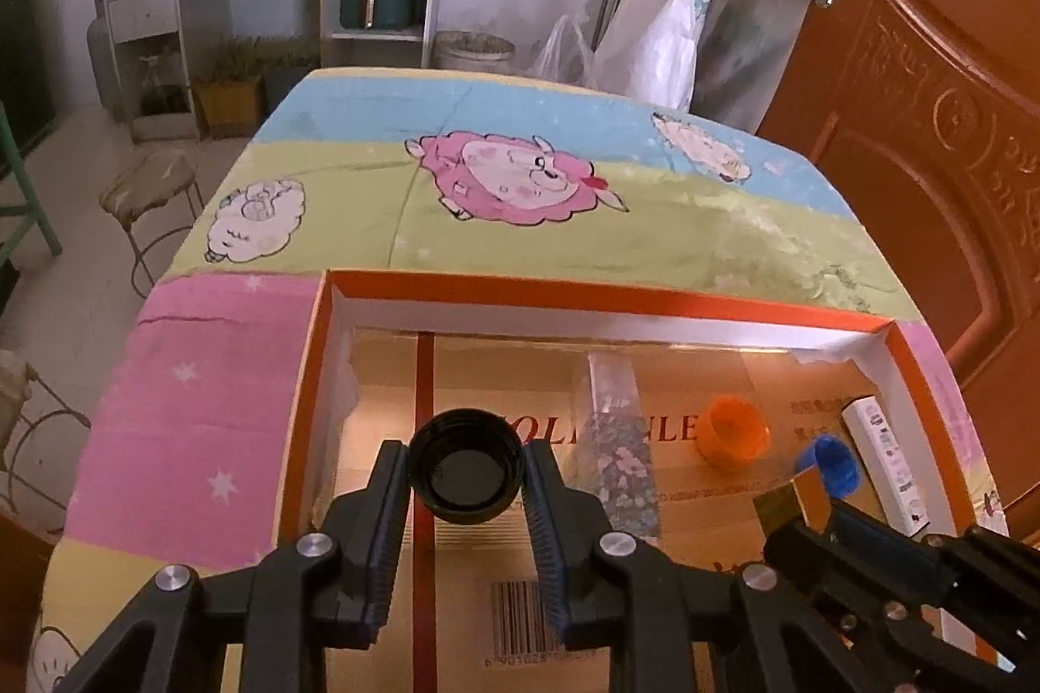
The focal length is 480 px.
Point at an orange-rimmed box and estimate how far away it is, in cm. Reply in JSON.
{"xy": [597, 298], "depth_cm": 17.6}
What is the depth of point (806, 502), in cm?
10.7
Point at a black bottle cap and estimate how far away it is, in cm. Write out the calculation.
Position in the image: (467, 468)
Edges: (466, 408), (466, 525)
Apparent size = 525 - 408 = 117 px
Actual size ≈ 3.1 cm
Distance from the camera = focal length × actual size / apparent size = 480 × 3.1 / 117 = 12.7 cm
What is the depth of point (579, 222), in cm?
25.5
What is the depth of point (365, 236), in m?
0.226
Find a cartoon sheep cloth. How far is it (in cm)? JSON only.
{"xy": [512, 177], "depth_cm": 27.6}
